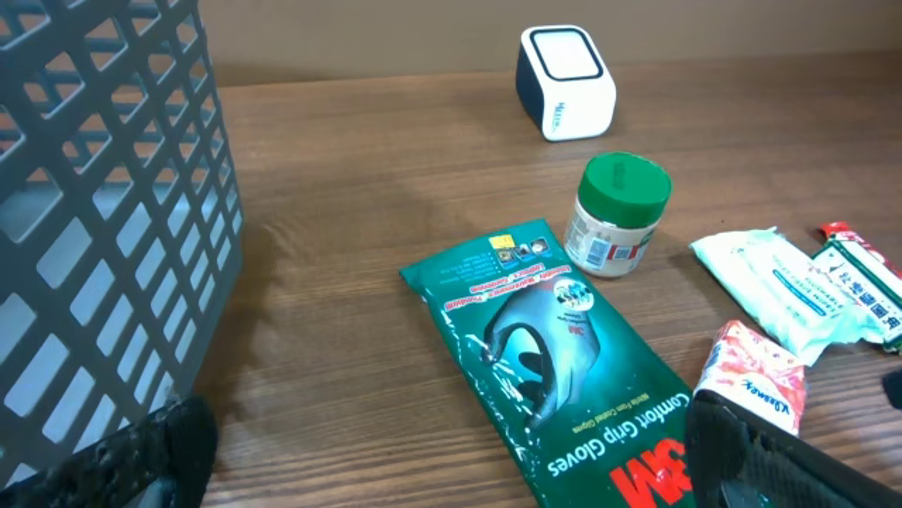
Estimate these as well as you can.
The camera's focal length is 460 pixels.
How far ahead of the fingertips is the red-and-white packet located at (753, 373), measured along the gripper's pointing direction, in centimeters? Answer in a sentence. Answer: Along the tool axis, the red-and-white packet located at (753, 373) sits beyond the tool tip by 15.9cm.
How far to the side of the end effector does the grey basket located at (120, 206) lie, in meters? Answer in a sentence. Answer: Measured left/right from the fingertips, the grey basket located at (120, 206) sits 0.141m to the left.
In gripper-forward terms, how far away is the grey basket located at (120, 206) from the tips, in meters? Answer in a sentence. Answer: Along the tool axis, the grey basket located at (120, 206) sits beyond the tool tip by 0.111m.
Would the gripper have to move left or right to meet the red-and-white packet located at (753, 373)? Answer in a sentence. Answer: Aligning the TCP with the red-and-white packet located at (753, 373) requires a shift to the right.
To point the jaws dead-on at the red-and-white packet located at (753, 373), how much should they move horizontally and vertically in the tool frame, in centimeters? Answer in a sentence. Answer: To line the gripper up with the red-and-white packet located at (753, 373) in its own frame, it should move 19.5cm to the right and 12.5cm down.
